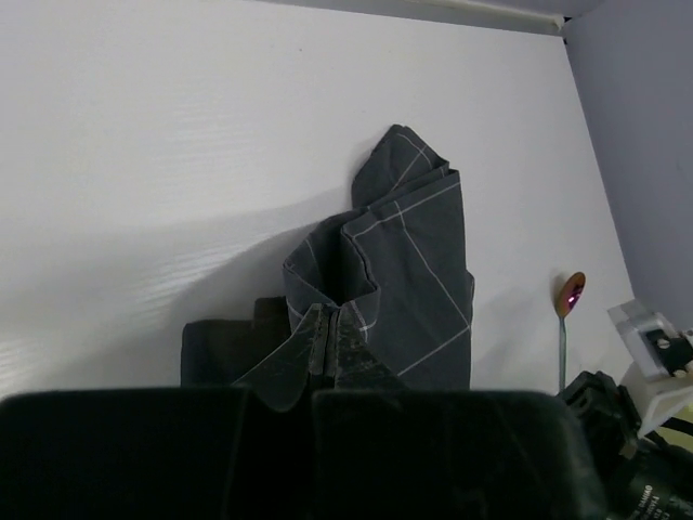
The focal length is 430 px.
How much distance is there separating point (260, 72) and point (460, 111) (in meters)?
0.213

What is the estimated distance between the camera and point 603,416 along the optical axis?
0.250m

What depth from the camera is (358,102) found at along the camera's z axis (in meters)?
0.343

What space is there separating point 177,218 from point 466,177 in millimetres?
274

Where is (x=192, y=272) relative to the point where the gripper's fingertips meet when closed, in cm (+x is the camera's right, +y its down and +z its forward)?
(-8.7, -1.3, 10.0)

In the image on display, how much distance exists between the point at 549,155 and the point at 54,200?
50.0 cm

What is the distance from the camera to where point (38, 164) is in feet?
0.702

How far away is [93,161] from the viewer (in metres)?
0.228

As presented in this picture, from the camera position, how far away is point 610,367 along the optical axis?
1.726ft

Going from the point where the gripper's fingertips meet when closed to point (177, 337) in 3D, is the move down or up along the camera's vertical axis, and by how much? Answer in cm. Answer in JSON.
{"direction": "down", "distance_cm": 2.4}

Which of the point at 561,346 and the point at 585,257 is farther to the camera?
the point at 585,257

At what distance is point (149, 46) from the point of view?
0.254m

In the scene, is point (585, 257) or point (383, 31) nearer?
point (383, 31)

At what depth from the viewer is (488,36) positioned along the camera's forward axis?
46.7cm

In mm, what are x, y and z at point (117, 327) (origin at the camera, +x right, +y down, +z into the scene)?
(-124, 33, 224)

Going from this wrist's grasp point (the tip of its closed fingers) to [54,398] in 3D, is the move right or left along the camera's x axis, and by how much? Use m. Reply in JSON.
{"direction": "left", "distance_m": 0.018}

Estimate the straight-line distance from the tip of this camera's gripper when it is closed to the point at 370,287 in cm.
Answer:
13.5

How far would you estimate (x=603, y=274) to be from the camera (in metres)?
0.550

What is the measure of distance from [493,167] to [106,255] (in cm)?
36.4

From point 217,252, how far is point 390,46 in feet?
0.814

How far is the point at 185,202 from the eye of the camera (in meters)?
0.253

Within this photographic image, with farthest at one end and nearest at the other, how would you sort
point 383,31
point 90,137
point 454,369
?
point 383,31, point 454,369, point 90,137

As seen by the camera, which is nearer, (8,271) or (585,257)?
(8,271)

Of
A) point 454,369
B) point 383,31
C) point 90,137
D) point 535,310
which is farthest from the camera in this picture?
point 535,310

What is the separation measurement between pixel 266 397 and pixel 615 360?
0.594 meters

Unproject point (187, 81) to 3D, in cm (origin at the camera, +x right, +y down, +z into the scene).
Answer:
(-10.2, -11.6, 26.4)

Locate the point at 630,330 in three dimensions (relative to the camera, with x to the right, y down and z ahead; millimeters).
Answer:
(165, 38, 246)
